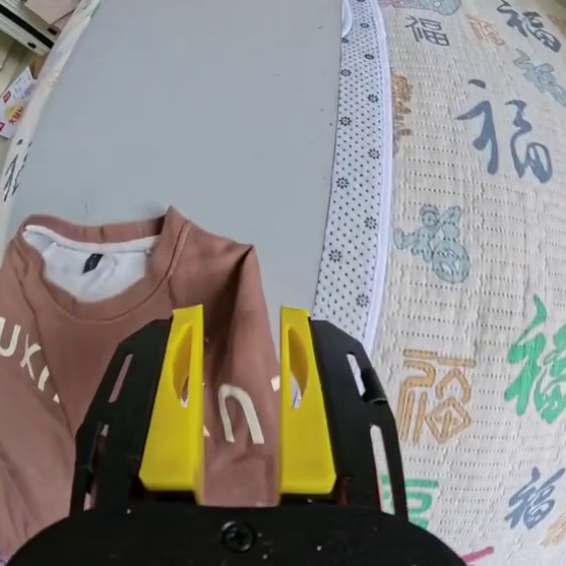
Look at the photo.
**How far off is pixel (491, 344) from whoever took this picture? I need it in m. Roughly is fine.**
0.21 m

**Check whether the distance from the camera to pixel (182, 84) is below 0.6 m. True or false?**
True

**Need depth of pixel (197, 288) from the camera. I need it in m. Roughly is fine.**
0.24 m

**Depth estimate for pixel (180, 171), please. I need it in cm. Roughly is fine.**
28 cm

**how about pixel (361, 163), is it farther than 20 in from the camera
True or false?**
False

